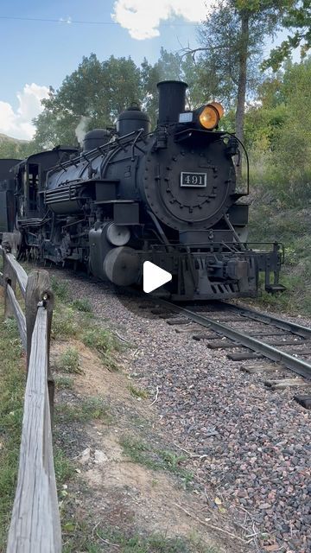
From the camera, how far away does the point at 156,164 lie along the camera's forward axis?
8406mm

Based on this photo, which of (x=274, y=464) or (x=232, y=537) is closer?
(x=232, y=537)

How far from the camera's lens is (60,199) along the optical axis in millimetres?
11133

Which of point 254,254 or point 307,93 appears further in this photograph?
point 307,93

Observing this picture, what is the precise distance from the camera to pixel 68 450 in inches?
127

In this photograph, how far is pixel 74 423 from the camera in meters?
3.59

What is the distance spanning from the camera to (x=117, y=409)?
161 inches

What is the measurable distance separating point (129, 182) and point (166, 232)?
108 centimetres

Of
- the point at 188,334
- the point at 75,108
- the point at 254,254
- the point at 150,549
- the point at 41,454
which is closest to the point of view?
the point at 41,454

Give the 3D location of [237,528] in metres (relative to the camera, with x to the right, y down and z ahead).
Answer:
(0.45, 1.40, 2.86)

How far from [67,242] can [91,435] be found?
8006 mm

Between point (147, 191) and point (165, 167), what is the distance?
0.53m

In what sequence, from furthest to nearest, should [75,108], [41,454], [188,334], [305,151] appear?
[75,108] → [305,151] → [188,334] → [41,454]

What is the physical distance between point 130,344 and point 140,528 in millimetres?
3681

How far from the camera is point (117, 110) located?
37.6 meters

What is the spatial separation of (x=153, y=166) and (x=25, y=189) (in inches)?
284

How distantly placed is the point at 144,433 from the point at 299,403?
1.41 m

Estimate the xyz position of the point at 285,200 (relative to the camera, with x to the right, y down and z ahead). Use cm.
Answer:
(386, -227, 1532)

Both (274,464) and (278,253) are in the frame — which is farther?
(278,253)

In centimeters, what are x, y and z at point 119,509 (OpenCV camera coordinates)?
(-19, 121, 268)

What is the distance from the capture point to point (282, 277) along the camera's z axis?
1032cm

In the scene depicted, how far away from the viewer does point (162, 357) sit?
573cm

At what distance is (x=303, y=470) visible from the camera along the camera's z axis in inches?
130
